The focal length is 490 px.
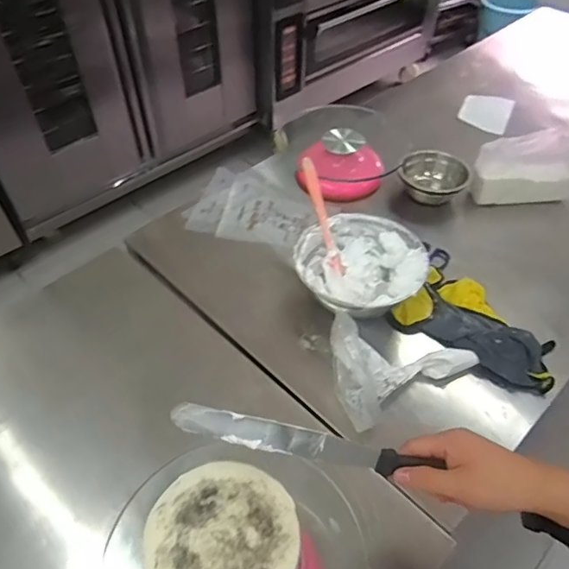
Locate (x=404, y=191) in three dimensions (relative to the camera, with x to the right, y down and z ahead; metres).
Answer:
(0.274, -0.211, 1.139)

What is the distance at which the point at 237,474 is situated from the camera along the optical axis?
49.8 centimetres

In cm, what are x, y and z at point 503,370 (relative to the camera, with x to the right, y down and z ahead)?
(34.6, 13.8, 77.4)

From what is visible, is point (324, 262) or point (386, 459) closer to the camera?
point (386, 459)

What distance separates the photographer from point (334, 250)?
2.944 feet

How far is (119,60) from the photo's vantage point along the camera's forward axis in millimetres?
1724

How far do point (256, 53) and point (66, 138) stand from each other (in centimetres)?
100.8

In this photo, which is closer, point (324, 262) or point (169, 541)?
point (169, 541)

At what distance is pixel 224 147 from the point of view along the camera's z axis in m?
2.383

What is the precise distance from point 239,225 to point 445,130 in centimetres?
103.9

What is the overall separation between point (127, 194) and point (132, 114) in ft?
1.413

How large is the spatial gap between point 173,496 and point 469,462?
0.937 ft

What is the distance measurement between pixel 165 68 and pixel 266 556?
1807 mm

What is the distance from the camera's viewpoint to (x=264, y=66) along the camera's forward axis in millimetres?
2129

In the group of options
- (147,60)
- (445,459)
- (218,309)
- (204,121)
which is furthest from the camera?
(204,121)

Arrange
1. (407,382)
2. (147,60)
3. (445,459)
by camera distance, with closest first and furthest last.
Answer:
(445,459) < (407,382) < (147,60)

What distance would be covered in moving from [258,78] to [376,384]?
5.975 ft

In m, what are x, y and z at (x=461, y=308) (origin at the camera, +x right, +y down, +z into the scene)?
(0.309, 0.044, 0.859)

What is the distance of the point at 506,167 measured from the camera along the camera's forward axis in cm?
105.6

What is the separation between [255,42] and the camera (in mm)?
2084

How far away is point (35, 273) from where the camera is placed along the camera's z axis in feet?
6.297

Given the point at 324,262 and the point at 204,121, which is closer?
the point at 324,262

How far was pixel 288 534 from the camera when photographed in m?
0.459
